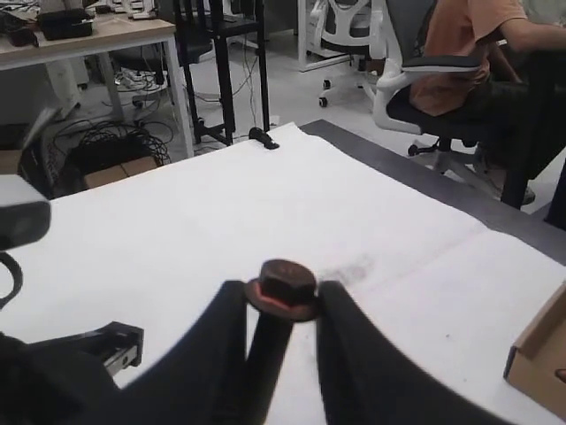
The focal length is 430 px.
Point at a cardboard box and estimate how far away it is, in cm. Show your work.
Position in the image: (97, 179)
Edge pixels: (86, 182), (153, 161)
Size in the image = sqrt((153 - 86)^2 + (182 - 161)^2) = 70 px
True size: about 28.7 cm
Depth = focal length * true size / size in the image = 430 * 28.7 / 70 = 176.3 cm
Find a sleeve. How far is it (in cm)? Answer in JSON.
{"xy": [488, 13], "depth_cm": 130.5}
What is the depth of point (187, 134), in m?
1.947
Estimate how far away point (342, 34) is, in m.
2.653
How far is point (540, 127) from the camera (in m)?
1.316
